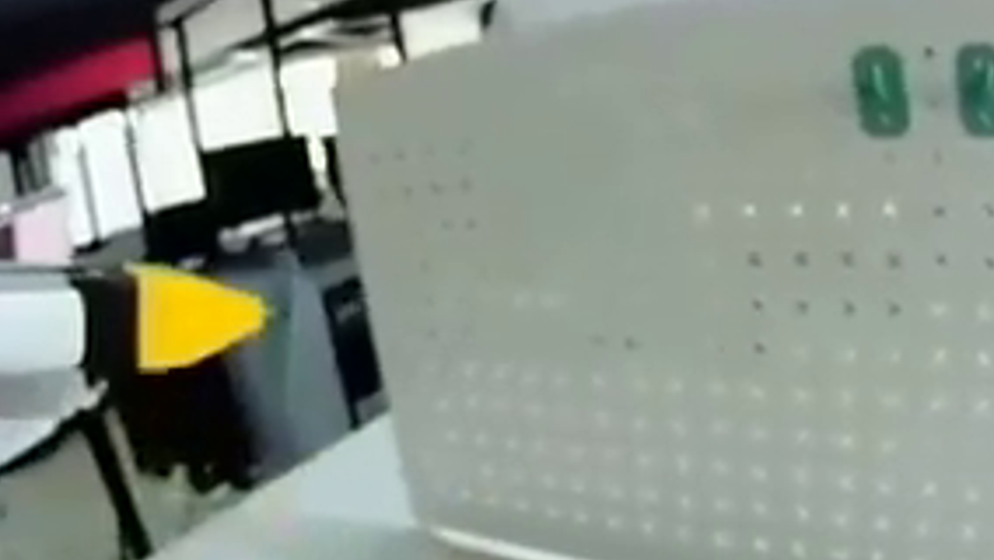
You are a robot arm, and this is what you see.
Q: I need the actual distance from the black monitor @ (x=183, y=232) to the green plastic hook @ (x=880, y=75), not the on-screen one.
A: 118.1 in.
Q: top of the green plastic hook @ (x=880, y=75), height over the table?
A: 13.0 in.
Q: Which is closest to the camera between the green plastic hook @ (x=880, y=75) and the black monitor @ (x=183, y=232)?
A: The green plastic hook.
